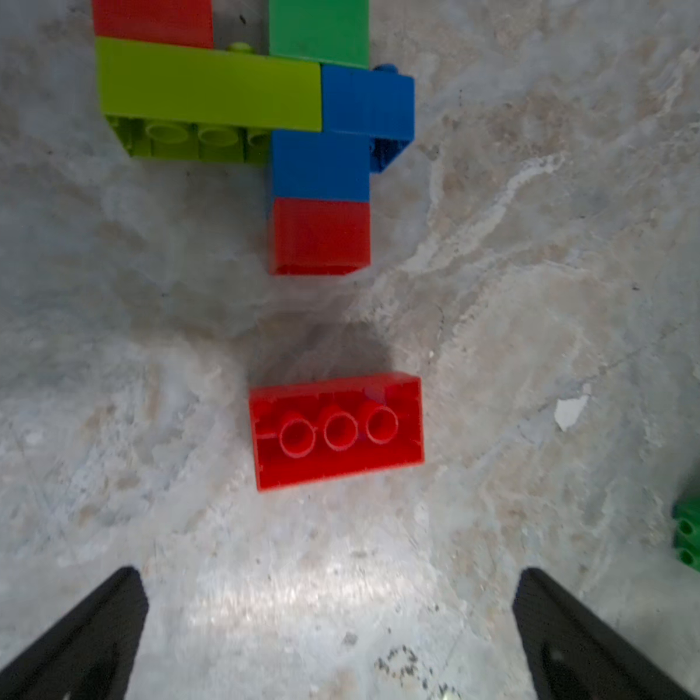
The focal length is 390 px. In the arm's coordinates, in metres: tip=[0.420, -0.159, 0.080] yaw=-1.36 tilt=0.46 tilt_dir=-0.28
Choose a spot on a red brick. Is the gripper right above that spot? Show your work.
Red brick: pixel (337, 432)
Where the gripper would land: (299, 495)
Gap right in the image ~ 0.015 m
Gap up in the image ~ 0.019 m
Image right, in the arm's axes = (cos(yaw), sin(yaw)) = (cos(-1.36), sin(-1.36)) = (0.209, -0.978)
Image up, in the arm's axes = (-sin(yaw), cos(yaw)) = (0.978, 0.209)
Move = gap right * image right + gap up * image up = 0.015 * (0.209, -0.978) + 0.019 * (0.978, 0.209) = (0.022, -0.011) m
Goal = tip + move = (0.420, -0.159) + (0.022, -0.011) = (0.442, -0.170) m
Length of the move = sqrt(0.022**2 + (-0.011)**2) = 0.025 m
Lined up (within 0.02 m)? 0.025 >= 0.02, so no
